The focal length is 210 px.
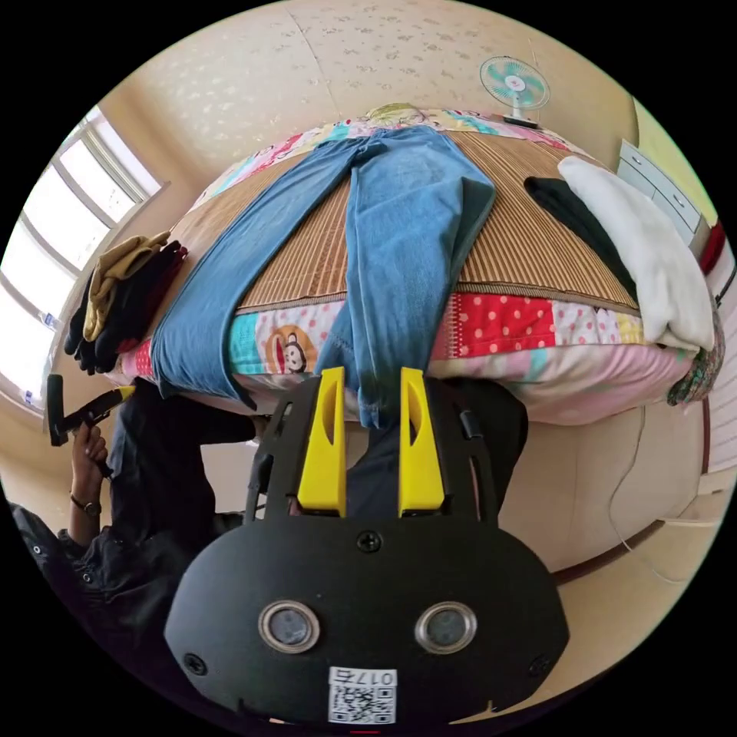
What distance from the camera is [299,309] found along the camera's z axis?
0.751 feet

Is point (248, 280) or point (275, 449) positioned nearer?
point (275, 449)

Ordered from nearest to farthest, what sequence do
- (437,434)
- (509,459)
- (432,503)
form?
(432,503)
(437,434)
(509,459)

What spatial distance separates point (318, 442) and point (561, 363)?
0.808 ft

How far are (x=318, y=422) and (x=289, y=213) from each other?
437 mm

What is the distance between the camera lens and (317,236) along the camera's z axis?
279mm

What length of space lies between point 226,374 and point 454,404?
296 mm

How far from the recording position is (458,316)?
7.50 inches

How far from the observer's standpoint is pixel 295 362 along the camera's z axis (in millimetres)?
240

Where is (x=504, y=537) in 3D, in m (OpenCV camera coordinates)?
(0.037, 0.045, 0.042)

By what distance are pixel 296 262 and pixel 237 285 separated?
0.10 metres

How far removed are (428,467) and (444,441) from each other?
1.3 centimetres

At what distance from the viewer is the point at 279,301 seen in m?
0.24

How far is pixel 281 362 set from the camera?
245 millimetres

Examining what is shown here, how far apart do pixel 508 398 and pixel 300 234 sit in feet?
1.23

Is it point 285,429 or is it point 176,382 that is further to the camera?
point 176,382

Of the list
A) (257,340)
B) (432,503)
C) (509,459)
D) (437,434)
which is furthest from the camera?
(257,340)

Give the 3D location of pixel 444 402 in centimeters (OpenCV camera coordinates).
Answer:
(3.4, 1.2, 9.2)

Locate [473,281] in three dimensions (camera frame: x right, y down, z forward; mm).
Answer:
(103, -93, 187)

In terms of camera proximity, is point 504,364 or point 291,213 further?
point 291,213

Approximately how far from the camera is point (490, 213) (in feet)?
0.72

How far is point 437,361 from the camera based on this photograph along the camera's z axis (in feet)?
0.67

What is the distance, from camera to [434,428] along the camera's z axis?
0.08 meters
